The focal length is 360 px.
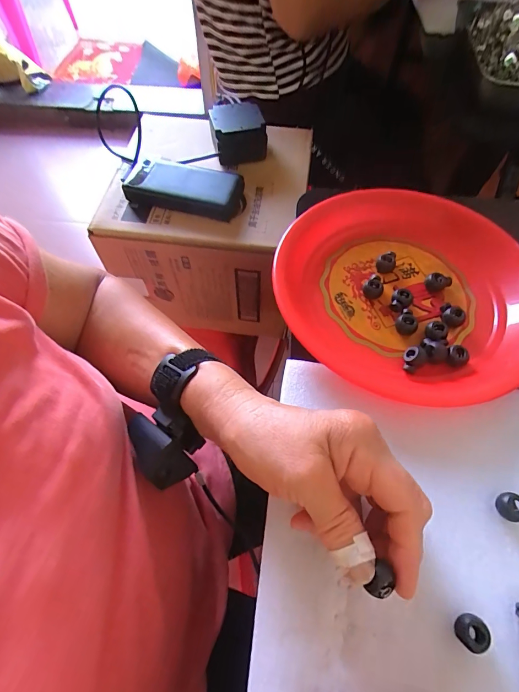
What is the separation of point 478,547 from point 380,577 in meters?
0.091

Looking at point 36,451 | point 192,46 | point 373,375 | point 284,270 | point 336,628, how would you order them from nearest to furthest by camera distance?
1. point 36,451
2. point 336,628
3. point 373,375
4. point 284,270
5. point 192,46

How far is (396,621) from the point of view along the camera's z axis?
220 mm

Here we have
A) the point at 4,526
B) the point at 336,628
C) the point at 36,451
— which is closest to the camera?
the point at 4,526

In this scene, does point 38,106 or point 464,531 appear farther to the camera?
point 38,106

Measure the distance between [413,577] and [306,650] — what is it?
8.2cm

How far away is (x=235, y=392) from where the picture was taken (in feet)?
0.790

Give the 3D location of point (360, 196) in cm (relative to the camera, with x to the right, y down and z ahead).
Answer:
(10.5, -15.5, 37.8)

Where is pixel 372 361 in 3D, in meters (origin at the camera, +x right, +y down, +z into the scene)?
(0.091, 0.013, 0.294)

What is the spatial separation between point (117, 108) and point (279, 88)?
109.1 cm

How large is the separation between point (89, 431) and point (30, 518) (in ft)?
0.183

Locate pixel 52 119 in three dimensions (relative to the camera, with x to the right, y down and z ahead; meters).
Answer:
(-0.847, -0.929, 1.492)

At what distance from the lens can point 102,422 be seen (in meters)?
0.242

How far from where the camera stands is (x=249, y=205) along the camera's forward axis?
20.02 inches

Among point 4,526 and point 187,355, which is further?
point 187,355

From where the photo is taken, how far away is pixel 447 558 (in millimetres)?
233

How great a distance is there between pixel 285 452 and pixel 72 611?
0.136 meters

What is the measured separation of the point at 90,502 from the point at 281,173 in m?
0.475

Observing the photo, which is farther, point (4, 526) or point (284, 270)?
point (284, 270)

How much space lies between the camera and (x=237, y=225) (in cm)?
48.7

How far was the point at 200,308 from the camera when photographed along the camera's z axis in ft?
1.933

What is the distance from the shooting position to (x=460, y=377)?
28.9cm

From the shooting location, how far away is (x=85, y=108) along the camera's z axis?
1511 millimetres
